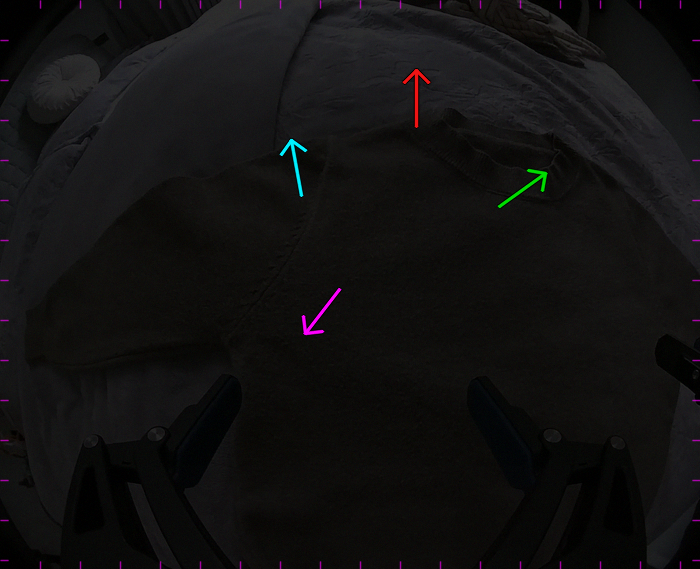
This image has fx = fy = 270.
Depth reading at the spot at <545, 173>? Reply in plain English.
From where the picture was taken, the spot at <545, 173> is about 17.0 centimeters away.
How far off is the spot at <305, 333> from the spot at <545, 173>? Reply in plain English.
The real-world distance between the spot at <545, 173> and the spot at <305, 333> is approximately 23.5 centimeters.
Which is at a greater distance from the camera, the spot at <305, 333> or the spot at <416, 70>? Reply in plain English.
Out of the spot at <305, 333> and the spot at <416, 70>, the one further from the camera is the spot at <416, 70>.
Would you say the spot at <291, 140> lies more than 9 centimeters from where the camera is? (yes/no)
Yes.
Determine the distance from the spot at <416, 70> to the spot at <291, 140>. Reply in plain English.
The real-world distance between the spot at <416, 70> and the spot at <291, 140> is approximately 17.2 centimeters.
